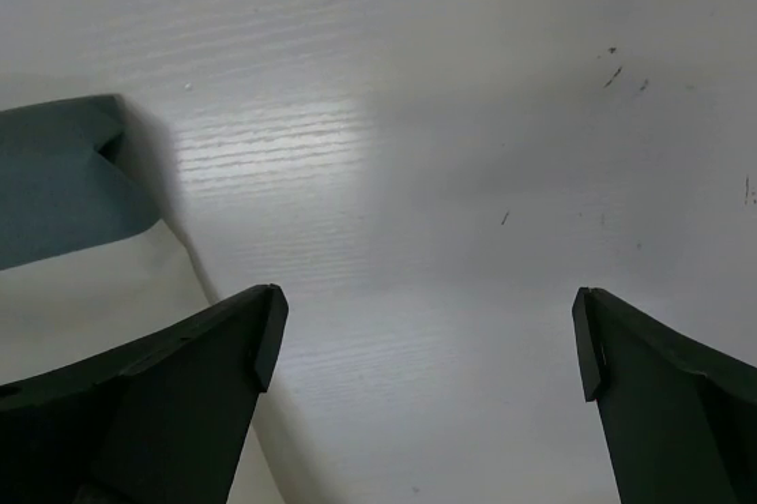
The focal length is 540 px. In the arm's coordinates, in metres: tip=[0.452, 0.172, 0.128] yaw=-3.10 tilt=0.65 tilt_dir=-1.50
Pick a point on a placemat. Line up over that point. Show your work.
Placemat: pixel (55, 173)
Spot straight below the gripper: (441, 221)
Offset right in the image ≈ -0.155 m
Offset up in the image ≈ 0.026 m
Image right, in the arm's axes = (cos(yaw), sin(yaw)) = (cos(-3.10), sin(-3.10)) = (-0.999, -0.042)
Image up, in the arm's axes = (-sin(yaw), cos(yaw)) = (0.042, -0.999)
Move = offset right × image right + offset up × image up = -0.155 × (-0.999, -0.042) + 0.026 × (0.042, -0.999) = (0.156, -0.019) m
Goal = tip + move = (0.452, 0.172) + (0.156, -0.019) = (0.608, 0.153) m
Distance to move = √(0.156² + (-0.019)²) = 0.157 m
Already lined up (within 0.02 m)? 0.157 ≥ 0.02, so no
